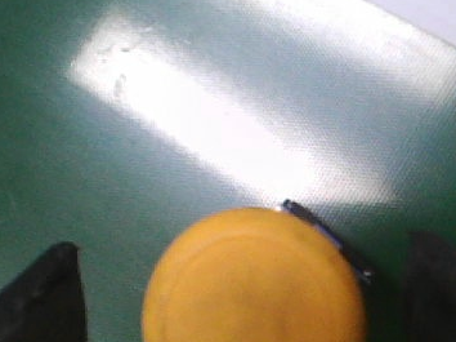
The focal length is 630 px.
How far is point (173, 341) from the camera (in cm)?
11.6
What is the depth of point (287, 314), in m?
0.12
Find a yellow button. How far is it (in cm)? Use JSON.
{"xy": [255, 314], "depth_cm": 11.6}
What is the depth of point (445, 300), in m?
0.09
